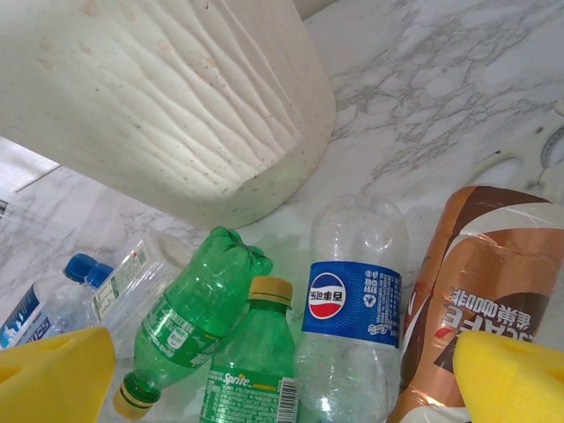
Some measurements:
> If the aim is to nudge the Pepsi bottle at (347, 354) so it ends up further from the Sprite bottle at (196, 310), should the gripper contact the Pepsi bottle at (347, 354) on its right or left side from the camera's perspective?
Left
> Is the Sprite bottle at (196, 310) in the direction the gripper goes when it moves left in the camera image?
Yes
